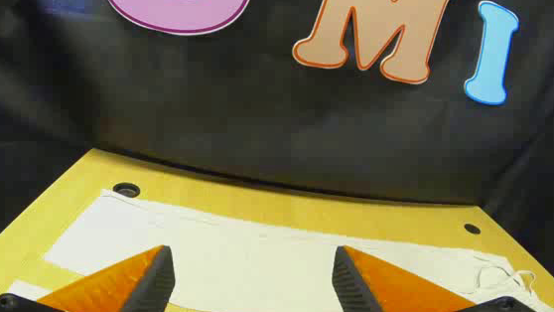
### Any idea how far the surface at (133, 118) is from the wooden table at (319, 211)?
0.372 meters.

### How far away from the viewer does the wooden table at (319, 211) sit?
0.569 meters.

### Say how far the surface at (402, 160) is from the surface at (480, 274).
0.299 meters.

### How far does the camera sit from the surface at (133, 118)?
0.484 meters.

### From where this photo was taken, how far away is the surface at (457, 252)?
0.491 meters.

